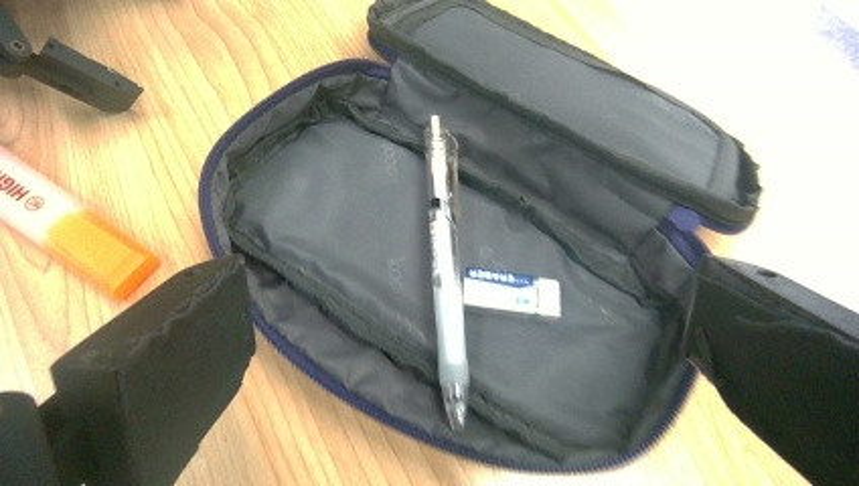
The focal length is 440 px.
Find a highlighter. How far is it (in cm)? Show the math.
Pixel: (69, 229)
Endpoints: (48, 252), (82, 204)
Span in pixels = sqrt((82 - 48)^2 + (252 - 204)^2) = 59 px
Physical span ≈ 2.4 cm
Distance from the camera = focal length * physical span / span in pixels = 440 * 2.4 / 59 = 17.9 cm
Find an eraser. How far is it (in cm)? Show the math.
Pixel: (513, 294)
Endpoints: (465, 286), (559, 299)
Span in pixels = sqrt((559 - 465)^2 + (299 - 286)^2) = 95 px
Physical span ≈ 4.2 cm
Distance from the camera = focal length * physical span / span in pixels = 440 * 4.2 / 95 = 19.5 cm
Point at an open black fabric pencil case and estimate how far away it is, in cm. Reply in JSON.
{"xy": [335, 213], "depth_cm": 20.7}
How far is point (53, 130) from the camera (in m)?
0.225
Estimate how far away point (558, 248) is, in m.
0.216
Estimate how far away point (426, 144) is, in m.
0.218
